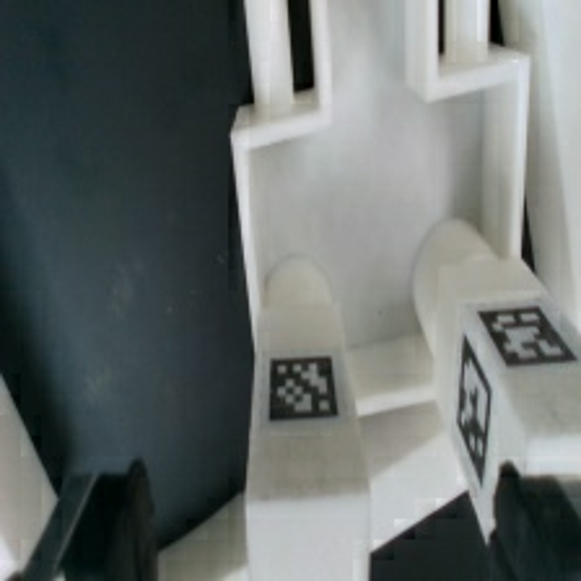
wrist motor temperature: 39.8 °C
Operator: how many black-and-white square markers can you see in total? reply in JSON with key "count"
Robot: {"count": 3}
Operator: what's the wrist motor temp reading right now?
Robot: The wrist motor is at 39.8 °C.
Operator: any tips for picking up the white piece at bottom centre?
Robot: Grip it by its two sides and keep the printed marker on top uncovered so it can still be read.
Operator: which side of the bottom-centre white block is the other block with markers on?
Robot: To its right
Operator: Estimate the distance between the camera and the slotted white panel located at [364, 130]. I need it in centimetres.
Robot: 16.9
